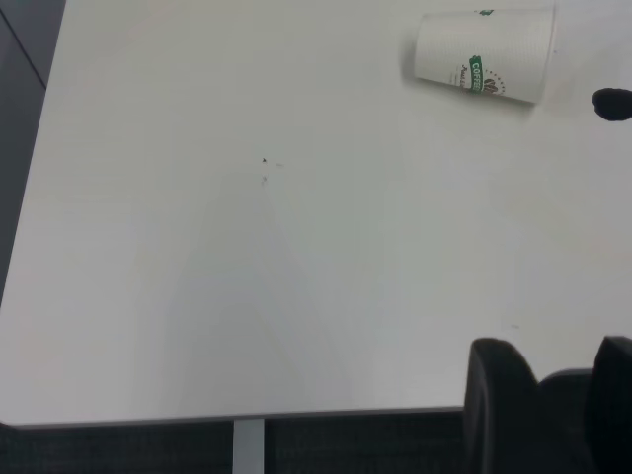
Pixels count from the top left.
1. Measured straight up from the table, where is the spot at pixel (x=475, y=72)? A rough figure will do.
38 mm
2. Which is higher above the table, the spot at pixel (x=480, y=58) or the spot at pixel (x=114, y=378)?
the spot at pixel (x=480, y=58)
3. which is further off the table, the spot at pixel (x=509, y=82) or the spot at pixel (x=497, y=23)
the spot at pixel (x=497, y=23)
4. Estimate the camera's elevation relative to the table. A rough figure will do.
462 mm
